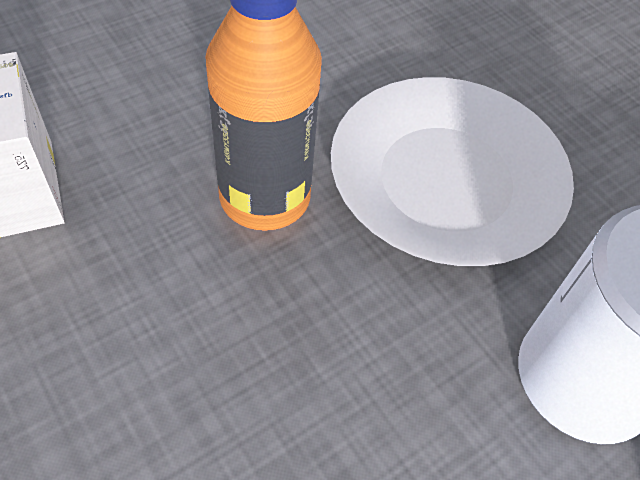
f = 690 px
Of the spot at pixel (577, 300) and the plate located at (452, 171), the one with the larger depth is the plate located at (452, 171).
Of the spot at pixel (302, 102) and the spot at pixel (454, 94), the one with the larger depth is the spot at pixel (454, 94).
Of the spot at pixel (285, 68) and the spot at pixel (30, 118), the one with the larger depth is the spot at pixel (30, 118).
